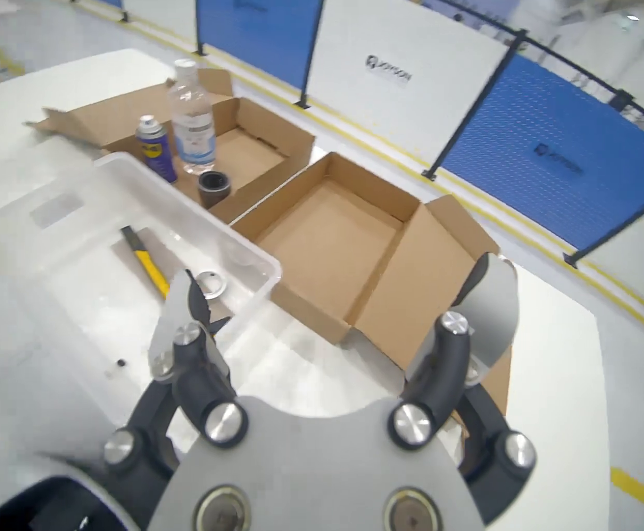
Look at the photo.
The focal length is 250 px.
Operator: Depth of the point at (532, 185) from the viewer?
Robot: 1.92 m
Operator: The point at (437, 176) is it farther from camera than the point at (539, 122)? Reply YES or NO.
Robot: YES
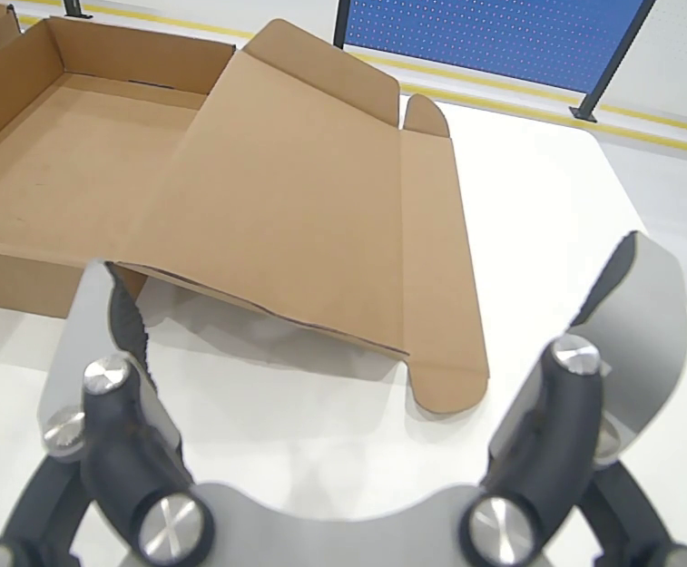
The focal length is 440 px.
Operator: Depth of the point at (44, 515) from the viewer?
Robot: 0.08 m
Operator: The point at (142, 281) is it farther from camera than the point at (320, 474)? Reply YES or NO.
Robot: YES
